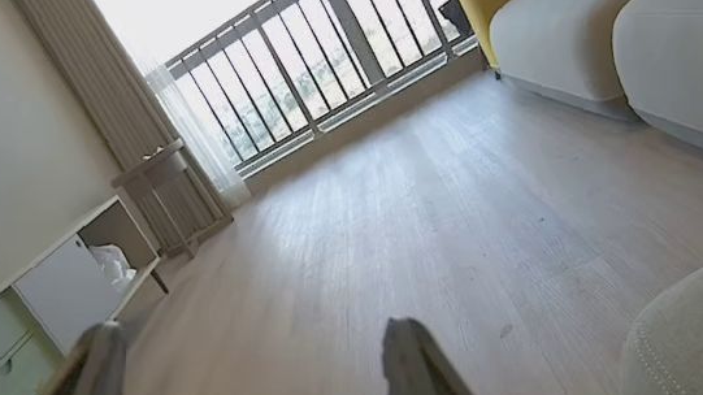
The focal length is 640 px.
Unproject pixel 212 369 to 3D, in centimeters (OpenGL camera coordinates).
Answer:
(-37.7, -47.2, -170.7)

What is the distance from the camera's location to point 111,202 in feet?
8.405

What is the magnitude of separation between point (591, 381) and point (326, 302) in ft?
2.819

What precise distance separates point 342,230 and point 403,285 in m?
0.673

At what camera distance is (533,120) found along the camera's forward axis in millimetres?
2209

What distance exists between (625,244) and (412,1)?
8.411 feet

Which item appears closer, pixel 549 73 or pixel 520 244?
pixel 520 244

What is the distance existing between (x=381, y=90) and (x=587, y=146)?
73.92 inches

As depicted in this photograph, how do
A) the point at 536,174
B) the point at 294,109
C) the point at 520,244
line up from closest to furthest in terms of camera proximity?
the point at 520,244 < the point at 536,174 < the point at 294,109

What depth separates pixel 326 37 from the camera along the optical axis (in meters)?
3.638

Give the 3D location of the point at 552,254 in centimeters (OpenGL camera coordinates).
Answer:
(39.9, -11.7, -136.9)

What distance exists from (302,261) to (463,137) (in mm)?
779

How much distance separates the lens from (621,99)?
1.663 metres

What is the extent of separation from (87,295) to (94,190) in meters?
1.178

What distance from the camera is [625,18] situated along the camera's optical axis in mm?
1418

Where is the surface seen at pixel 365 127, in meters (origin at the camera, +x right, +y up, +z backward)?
(0.069, 0.367, -3.527)

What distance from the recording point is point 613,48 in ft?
5.268

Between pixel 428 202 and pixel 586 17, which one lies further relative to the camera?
pixel 428 202

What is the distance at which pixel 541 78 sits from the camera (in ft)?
7.038

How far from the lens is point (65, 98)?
3346mm

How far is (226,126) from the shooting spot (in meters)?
3.731

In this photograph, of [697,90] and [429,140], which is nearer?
[697,90]

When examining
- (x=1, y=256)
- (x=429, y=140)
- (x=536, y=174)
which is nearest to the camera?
(x=536, y=174)
